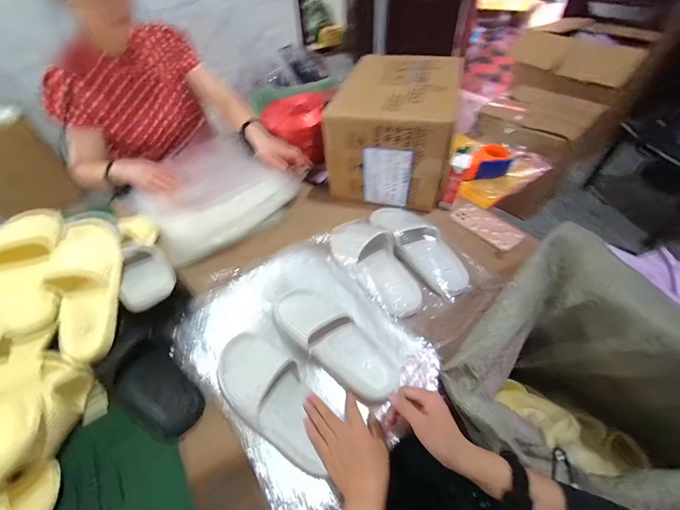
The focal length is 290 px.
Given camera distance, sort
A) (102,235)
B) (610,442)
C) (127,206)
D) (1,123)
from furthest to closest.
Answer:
(1,123)
(127,206)
(610,442)
(102,235)

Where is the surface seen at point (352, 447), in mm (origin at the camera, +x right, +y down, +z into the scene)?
(17, 275, 421)

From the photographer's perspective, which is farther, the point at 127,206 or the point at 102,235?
the point at 127,206

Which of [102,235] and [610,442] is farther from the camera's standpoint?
[610,442]

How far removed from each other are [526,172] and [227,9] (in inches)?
93.72

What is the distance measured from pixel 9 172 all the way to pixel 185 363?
2.055m

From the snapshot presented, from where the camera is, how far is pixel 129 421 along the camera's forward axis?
18.75 inches

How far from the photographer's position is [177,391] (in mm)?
497

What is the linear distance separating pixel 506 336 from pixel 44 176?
2.571m

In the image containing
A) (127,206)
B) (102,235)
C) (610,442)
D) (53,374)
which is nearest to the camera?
(53,374)

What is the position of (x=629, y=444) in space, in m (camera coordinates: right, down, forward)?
(0.607, 0.397, 0.619)

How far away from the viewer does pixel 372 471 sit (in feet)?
1.317

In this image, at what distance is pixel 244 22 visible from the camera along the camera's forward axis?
2170 millimetres

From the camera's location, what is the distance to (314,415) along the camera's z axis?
0.458 m

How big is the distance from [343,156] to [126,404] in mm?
631

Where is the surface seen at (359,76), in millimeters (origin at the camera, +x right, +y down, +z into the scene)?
(55, -498, 822)

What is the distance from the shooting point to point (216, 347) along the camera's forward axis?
0.537 meters

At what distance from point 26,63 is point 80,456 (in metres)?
2.218

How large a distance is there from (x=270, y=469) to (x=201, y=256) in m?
0.458

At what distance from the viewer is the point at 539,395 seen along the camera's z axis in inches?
25.88

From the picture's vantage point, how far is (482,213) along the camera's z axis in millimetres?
740

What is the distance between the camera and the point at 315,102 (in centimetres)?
90.5

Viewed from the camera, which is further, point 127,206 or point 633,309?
point 127,206
